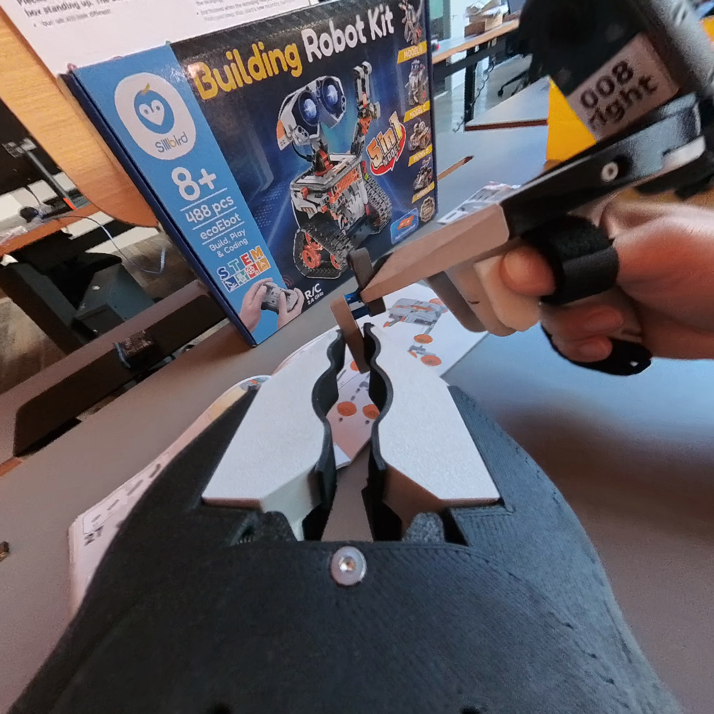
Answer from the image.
Relative to the camera, is the grey table @ (579,483) nearer than the blue pin @ (350,298)? no
Compare the blue robot kit box @ (270,174) with the flat grey beam @ (349,328): which one is closer to the camera? Tell me briefly. The flat grey beam is nearer.
Give the depth of pixel (583,498) relative to the camera. In cm, please. Tell me briefly. Somewhere near 16.0 cm.
Distance from camera: which is greater, the dark grey beam @ (361,266) or pixel (27,254)? Tell me briefly. Pixel (27,254), it's more distant.
Distance between the blue pin @ (350,298) and the blue robot kit box @ (270,174) please
In cm, please. Tell me briefly. About 19.1 cm.
Say how far the flat grey beam @ (349,328) is from the dark grey beam @ (361,266). In cm, please. Tell me briefly. Straight line: 2.8 cm.
